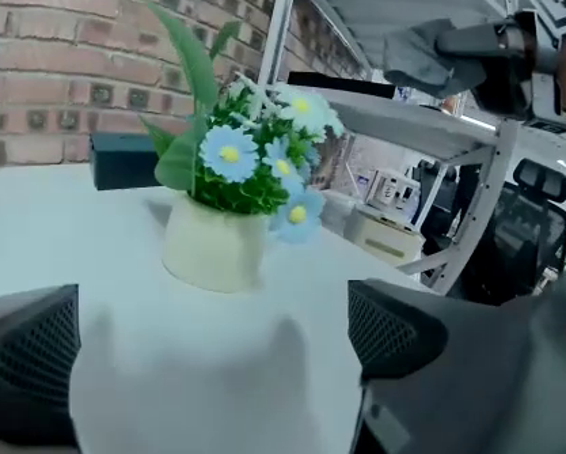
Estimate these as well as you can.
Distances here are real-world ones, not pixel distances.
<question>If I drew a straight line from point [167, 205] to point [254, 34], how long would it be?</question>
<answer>21.9in.</answer>
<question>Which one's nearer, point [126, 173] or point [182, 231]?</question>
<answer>Point [182, 231].</answer>
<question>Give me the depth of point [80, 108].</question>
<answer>8.6in.</answer>
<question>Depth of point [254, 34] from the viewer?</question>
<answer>17.1in.</answer>
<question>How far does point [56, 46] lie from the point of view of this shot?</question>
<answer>4.7in.</answer>
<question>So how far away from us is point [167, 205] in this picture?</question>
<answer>10.6in.</answer>
